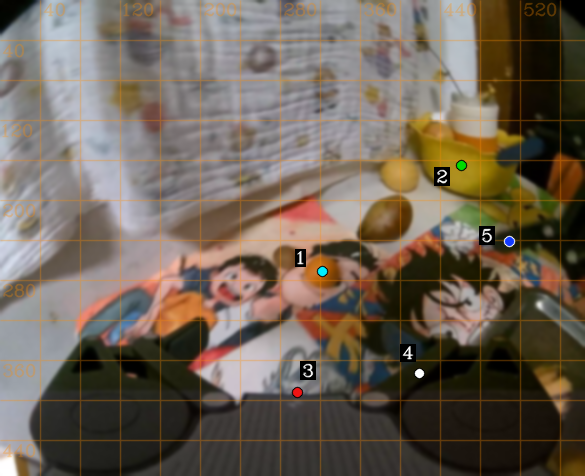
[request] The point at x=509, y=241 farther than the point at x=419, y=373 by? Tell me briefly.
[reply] Just about 7.3 cm.
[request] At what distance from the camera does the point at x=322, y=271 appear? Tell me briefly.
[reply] Around 26.3 cm.
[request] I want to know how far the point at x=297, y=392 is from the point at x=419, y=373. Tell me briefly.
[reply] Around 14.7 cm.
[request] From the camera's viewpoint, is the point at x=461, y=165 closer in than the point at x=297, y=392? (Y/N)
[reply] N.
